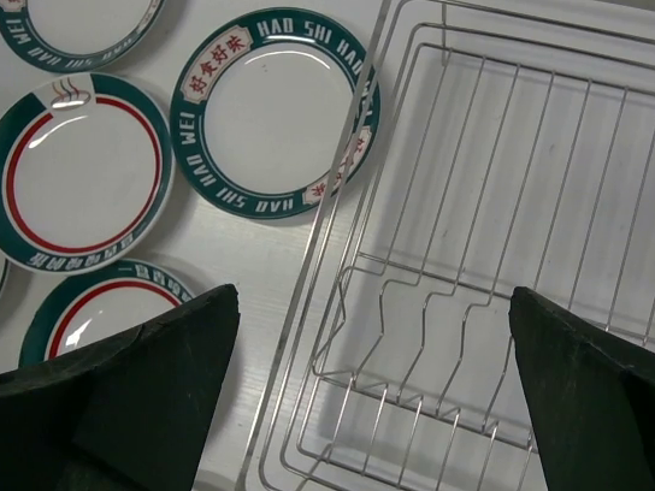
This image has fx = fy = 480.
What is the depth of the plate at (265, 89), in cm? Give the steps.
Actual size ≈ 19.6 cm
Edges: (228, 210), (290, 8)
Size in the image = sqrt((290 - 228)^2 + (210 - 8)^2) = 211 px
Depth = focal length * actual size / size in the image = 480 * 19.6 / 211 = 44.6 cm
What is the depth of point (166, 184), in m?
0.433
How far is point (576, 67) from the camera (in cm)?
40.5
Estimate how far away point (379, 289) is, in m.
0.410
